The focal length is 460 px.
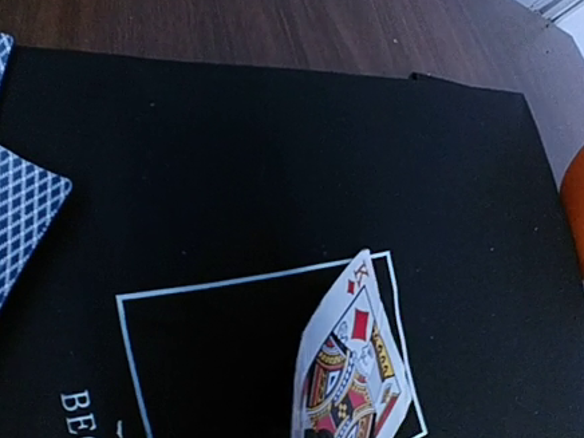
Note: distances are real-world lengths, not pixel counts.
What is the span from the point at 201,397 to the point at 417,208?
11.1cm

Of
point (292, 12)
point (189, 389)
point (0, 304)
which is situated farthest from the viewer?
point (292, 12)

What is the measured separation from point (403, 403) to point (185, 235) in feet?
0.282

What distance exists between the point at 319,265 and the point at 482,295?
0.278ft

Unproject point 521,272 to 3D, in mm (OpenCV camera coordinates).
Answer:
(113, 27, 205)

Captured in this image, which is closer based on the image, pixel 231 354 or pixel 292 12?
pixel 231 354

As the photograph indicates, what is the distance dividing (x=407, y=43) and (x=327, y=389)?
0.632ft

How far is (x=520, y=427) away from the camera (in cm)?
17.4

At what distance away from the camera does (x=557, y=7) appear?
1.607 feet

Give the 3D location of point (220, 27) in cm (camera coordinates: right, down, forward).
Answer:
(-2.8, -7.5, 16.7)

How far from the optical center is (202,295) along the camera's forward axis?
12.5 centimetres

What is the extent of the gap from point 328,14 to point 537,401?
214 millimetres

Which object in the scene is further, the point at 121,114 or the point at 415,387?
the point at 415,387

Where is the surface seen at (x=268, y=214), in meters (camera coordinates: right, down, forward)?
(-0.007, -0.001, 0.144)

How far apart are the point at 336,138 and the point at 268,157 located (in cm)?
3.2

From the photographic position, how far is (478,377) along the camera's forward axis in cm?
16.9

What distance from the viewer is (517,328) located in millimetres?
191

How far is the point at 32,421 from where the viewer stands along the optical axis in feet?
0.298

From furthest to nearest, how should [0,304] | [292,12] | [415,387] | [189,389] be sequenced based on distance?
[292,12] > [415,387] > [189,389] > [0,304]

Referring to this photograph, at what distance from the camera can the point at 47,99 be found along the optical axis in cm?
11.6

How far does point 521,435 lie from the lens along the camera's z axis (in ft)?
0.569

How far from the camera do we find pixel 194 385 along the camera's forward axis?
115 mm

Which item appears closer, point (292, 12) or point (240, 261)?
point (240, 261)
